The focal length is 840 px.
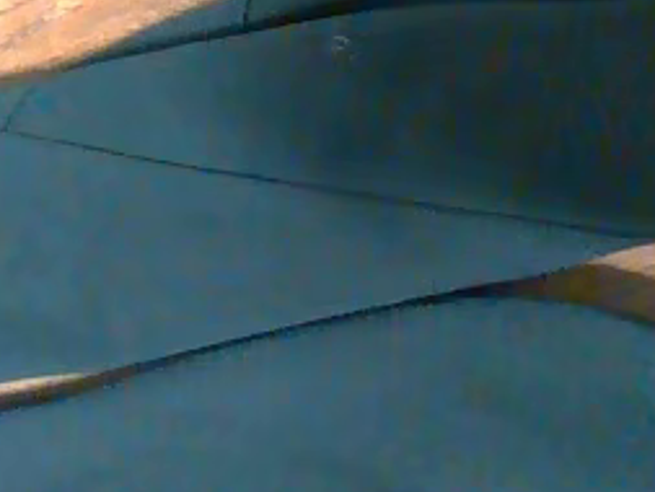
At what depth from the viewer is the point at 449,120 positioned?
0.20m

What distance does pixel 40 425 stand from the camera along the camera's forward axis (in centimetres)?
22.7

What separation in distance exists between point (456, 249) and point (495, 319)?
0.02 metres

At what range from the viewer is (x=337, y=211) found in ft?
0.70

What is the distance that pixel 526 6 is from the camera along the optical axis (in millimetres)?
189

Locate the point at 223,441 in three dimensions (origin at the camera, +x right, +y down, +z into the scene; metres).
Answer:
(-0.027, 0.051, 0.215)

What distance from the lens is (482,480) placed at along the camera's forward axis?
0.20 meters

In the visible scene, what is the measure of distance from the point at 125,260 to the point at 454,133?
93 mm

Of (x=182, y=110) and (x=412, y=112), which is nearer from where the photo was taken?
(x=412, y=112)

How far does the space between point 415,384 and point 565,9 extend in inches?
3.51

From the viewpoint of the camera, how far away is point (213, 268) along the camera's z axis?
0.724 feet

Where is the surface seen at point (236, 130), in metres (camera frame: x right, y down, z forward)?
(-0.023, -0.029, 0.212)

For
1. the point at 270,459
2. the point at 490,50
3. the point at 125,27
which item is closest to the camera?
the point at 490,50

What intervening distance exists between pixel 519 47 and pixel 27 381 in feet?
0.51

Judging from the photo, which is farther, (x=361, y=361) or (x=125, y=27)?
(x=125, y=27)

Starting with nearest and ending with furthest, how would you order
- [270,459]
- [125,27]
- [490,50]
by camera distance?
1. [490,50]
2. [270,459]
3. [125,27]

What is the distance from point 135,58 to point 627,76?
11.8cm

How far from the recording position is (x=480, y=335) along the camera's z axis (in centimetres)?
20.3

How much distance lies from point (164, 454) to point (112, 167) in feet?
0.26

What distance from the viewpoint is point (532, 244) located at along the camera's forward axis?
0.20 metres

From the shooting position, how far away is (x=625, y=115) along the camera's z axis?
0.609 feet

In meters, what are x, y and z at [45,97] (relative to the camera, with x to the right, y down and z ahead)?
(-0.079, -0.042, 0.229)

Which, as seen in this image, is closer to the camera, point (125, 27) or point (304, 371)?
point (304, 371)
